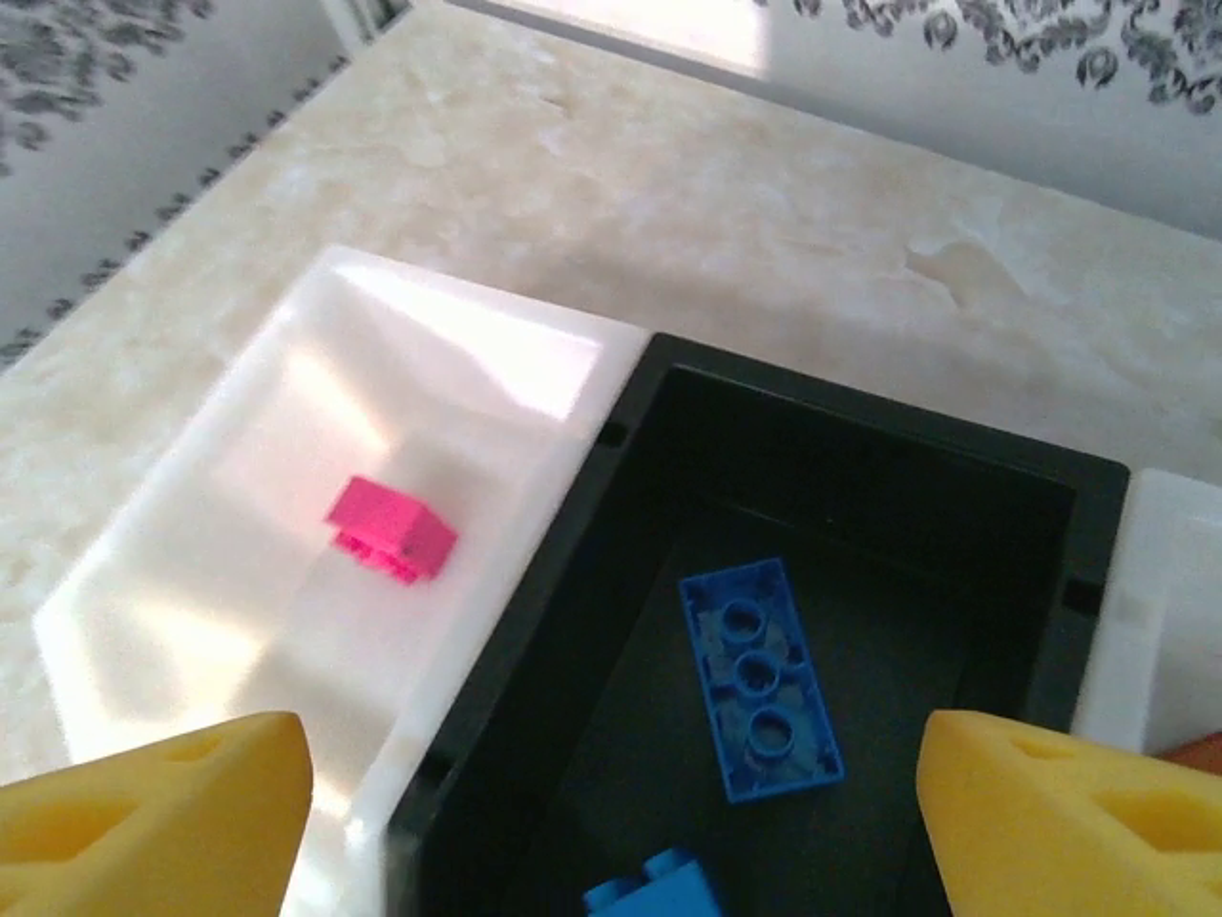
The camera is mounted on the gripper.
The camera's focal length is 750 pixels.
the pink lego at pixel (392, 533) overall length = 4.3 centimeters
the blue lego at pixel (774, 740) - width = 3.1 centimeters
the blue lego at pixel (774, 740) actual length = 6.2 centimeters
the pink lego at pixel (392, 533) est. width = 2.6 centimeters
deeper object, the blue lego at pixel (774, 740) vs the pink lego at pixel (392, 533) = The pink lego
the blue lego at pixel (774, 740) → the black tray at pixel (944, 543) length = 7.4 centimeters
